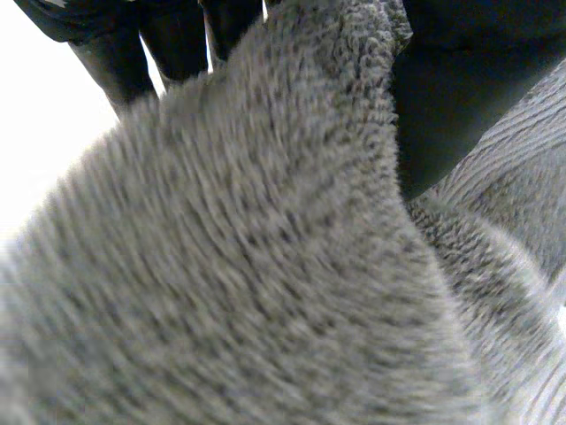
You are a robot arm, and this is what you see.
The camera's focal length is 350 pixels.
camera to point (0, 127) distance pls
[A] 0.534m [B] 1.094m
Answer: [A]
